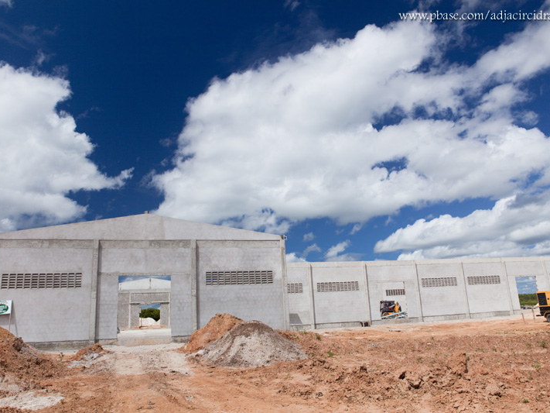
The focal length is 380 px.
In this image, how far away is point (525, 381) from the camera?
10050mm

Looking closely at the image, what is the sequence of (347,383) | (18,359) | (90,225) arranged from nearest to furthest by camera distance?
(347,383) → (18,359) → (90,225)

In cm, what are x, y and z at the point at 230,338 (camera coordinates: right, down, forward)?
(-198, 590, 1712)

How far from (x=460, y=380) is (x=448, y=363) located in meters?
1.32

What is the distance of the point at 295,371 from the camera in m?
13.4

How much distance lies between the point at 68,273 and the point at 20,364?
31.5 ft

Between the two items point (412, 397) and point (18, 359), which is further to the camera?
point (18, 359)

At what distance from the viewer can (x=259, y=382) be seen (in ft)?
40.3

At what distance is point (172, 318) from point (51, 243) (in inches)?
343

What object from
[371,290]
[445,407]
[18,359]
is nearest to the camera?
[445,407]

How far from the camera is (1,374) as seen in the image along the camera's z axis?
11.8 meters

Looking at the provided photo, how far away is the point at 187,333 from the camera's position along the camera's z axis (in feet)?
77.6

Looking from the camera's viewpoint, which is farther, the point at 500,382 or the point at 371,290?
the point at 371,290

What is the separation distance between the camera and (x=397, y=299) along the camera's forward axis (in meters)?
41.8

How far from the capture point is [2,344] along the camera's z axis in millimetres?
15116

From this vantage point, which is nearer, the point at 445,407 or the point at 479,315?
the point at 445,407

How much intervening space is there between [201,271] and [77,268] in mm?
7496

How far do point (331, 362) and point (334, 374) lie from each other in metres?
3.02

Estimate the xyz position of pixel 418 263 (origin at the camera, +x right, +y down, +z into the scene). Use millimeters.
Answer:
(13422, 5380, 36231)

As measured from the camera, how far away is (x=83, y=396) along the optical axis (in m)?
10.8

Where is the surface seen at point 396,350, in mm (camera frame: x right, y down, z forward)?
(5485, 6529, 17518)

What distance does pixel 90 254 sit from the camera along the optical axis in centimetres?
2355

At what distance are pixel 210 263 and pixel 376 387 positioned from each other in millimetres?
16558
